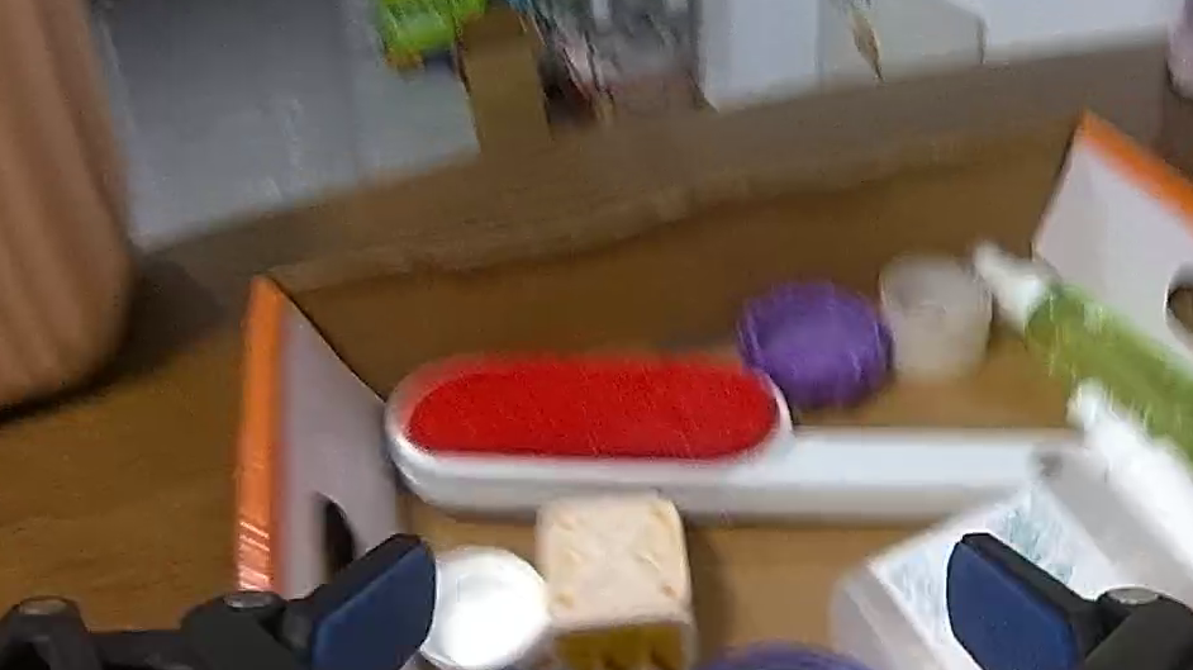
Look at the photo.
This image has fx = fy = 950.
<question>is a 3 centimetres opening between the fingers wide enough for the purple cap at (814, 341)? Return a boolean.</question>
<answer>False</answer>
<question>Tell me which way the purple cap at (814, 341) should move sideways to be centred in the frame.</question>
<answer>Left.</answer>
